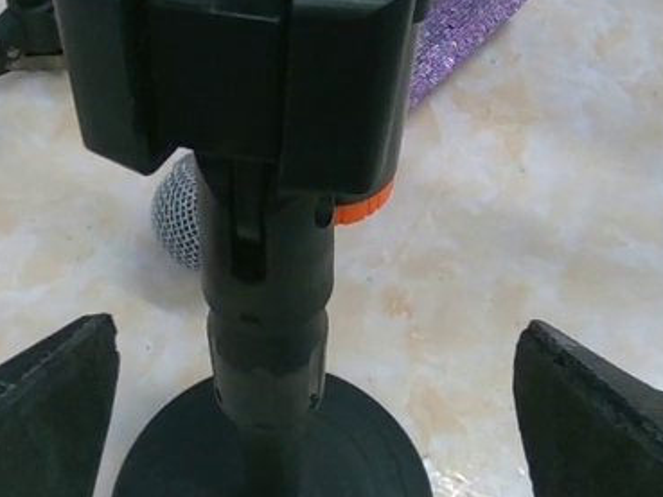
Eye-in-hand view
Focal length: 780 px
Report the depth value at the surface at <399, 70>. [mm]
81 millimeters.
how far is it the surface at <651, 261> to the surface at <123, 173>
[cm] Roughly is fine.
24 centimeters.
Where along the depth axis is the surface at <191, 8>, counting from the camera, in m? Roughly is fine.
0.08 meters.
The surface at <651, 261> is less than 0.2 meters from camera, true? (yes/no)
No.
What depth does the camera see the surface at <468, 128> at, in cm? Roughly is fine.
38 centimeters.
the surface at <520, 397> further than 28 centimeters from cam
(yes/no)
No.
